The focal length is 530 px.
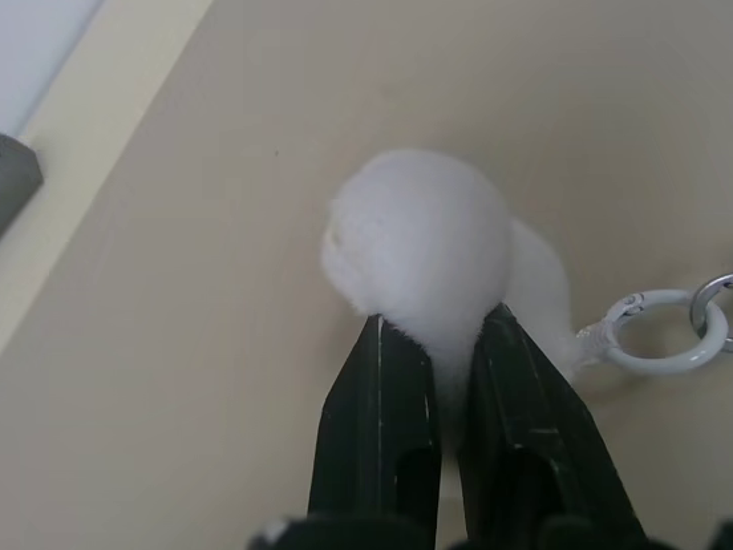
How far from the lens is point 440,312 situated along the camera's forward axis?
73 millimetres

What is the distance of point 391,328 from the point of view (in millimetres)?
74

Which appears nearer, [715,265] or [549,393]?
[549,393]

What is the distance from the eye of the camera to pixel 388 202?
8.2 centimetres

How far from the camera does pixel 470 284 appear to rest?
0.249 ft

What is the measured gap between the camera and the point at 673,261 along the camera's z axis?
9.9 centimetres

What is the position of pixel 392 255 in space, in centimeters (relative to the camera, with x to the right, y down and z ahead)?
(0.4, -0.3, 7.8)

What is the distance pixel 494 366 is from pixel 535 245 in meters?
0.042

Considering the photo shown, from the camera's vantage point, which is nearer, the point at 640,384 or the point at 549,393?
the point at 549,393

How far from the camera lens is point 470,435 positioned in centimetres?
7.1

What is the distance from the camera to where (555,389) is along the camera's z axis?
68mm

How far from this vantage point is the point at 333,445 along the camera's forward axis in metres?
0.064

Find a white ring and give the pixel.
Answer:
[663, 328]

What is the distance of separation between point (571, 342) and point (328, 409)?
5.2 cm

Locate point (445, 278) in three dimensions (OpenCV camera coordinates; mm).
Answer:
(11, 0, 75)

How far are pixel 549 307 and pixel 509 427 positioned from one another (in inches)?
1.51

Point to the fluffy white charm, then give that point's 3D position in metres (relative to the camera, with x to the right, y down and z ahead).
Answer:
[422, 245], at (0.008, -0.004, 0.078)
